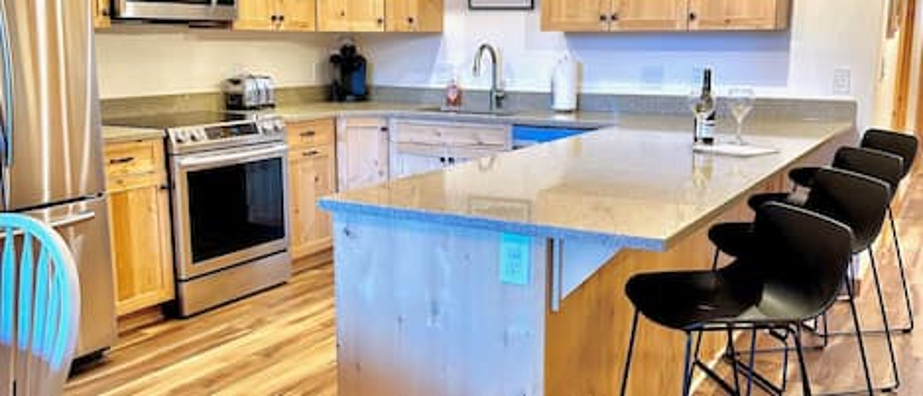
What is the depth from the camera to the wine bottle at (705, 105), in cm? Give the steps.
Edge pixels: (705, 67), (706, 145)
True size across the view ≈ 27.9 cm
Apparent size = √((706 - 705)² + (145 - 67)²) = 78 px
Focal length ≈ 840 px
Distance from the camera = focal length · true size / apparent size = 840 · 27.9 / 78 = 300.5 cm
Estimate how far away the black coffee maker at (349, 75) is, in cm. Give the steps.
Edge pixels: (347, 42), (350, 99)
True size across the view ≈ 36.3 cm
Apparent size = √((350 - 347)² + (99 - 42)²) = 57 px
Distance from the camera = focal length · true size / apparent size = 840 · 36.3 / 57 = 534.9 cm
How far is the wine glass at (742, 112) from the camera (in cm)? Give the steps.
Edge pixels: (741, 87), (744, 144)
True size across the view ≈ 21.2 cm
Apparent size = √((744 - 741)² + (144 - 87)²) = 57 px
Distance from the camera = focal length · true size / apparent size = 840 · 21.2 / 57 = 312.4 cm
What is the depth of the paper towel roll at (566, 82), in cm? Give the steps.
Edge pixels: (565, 53), (565, 112)
True size across the view ≈ 32.8 cm
Apparent size = 112 - 53 = 59 px
Distance from the camera = focal length · true size / apparent size = 840 · 32.8 / 59 = 467.0 cm
